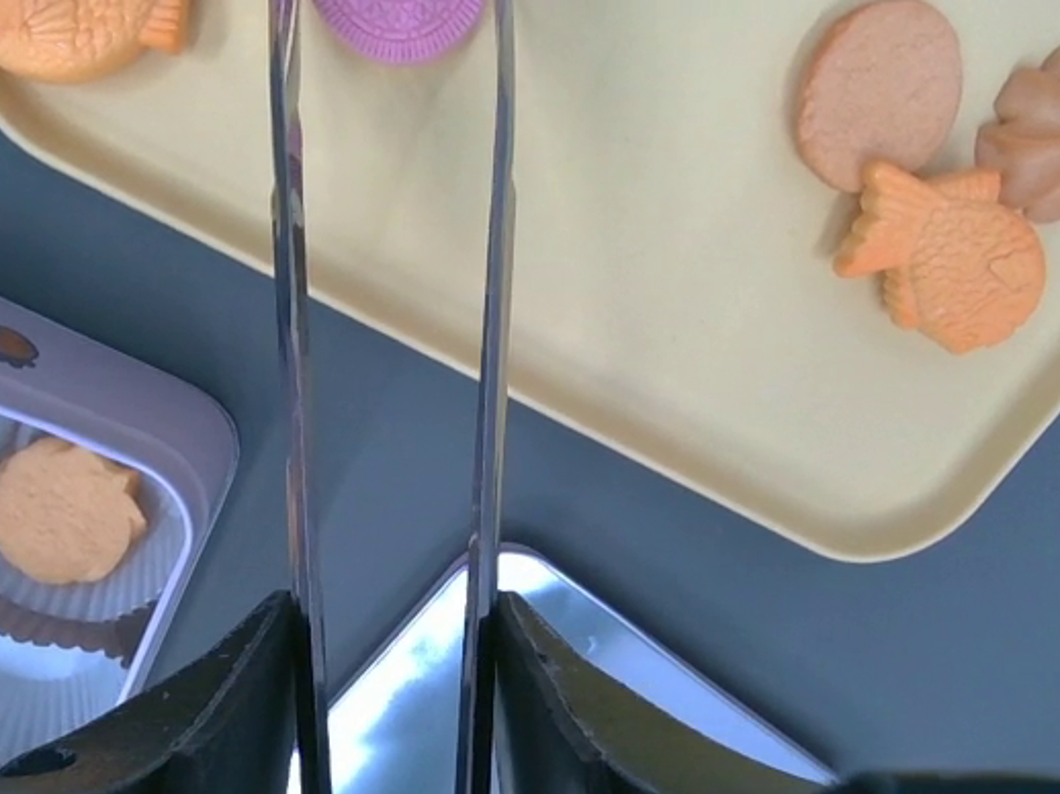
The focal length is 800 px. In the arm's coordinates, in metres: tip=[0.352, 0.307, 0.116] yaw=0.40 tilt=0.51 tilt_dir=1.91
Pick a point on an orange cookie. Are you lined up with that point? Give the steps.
Orange cookie: at (962, 265)
Going straight down, the gripper lands at: (388, 449)
Gap right in the picture ≈ 0.147 m
Gap up in the picture ≈ 0.057 m
Picture right, in the arm's axes = (cos(yaw), sin(yaw)) = (cos(0.40), sin(0.40)) = (0.921, 0.389)
Picture up, in the arm's axes = (-sin(yaw), cos(yaw)) = (-0.389, 0.921)
Move = gap right × picture right + gap up × picture up = 0.147 × (0.921, 0.389) + 0.057 × (-0.389, 0.921) = (0.113, 0.110) m
Target = tip + move = (0.352, 0.307) + (0.113, 0.110) = (0.465, 0.417) m
Length of the move = √(0.113² + 0.110²) = 0.158 m
Lined up (within 0.02 m)? 0.158 ≥ 0.02, so no
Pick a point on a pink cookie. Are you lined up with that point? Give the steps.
Pink cookie: at (395, 31)
Going straight down, the gripper lands at: (388, 449)
Gap right in the picture ≈ 0.001 m
Gap up in the picture ≈ 0.108 m
Picture right, in the arm's axes = (cos(yaw), sin(yaw)) = (cos(0.40), sin(0.40)) = (0.921, 0.389)
Picture up, in the arm's axes = (-sin(yaw), cos(yaw)) = (-0.389, 0.921)
Move = gap right × picture right + gap up × picture up = 0.001 × (0.921, 0.389) + 0.108 × (-0.389, 0.921) = (-0.041, 0.100) m
Target = tip + move = (0.352, 0.307) + (-0.041, 0.100) = (0.311, 0.407) m
Length of the move = √((-0.041)² + 0.100²) = 0.108 m
Lined up (within 0.02 m)? 0.108 ≥ 0.02, so no
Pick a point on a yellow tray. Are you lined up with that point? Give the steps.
Yellow tray: at (690, 332)
Going straight down, the gripper lands at: (388, 449)
Gap right in the picture ≈ 0.085 m
Gap up in the picture ≈ 0.036 m
Picture right, in the arm's axes = (cos(yaw), sin(yaw)) = (cos(0.40), sin(0.40)) = (0.921, 0.389)
Picture up, in the arm's axes = (-sin(yaw), cos(yaw)) = (-0.389, 0.921)
Move = gap right × picture right + gap up × picture up = 0.085 × (0.921, 0.389) + 0.036 × (-0.389, 0.921) = (0.064, 0.066) m
Target = tip + move = (0.352, 0.307) + (0.064, 0.066) = (0.416, 0.373) m
Length of the move = √(0.064² + 0.066²) = 0.092 m
Lined up (within 0.02 m)? 0.092 ≥ 0.02, so no
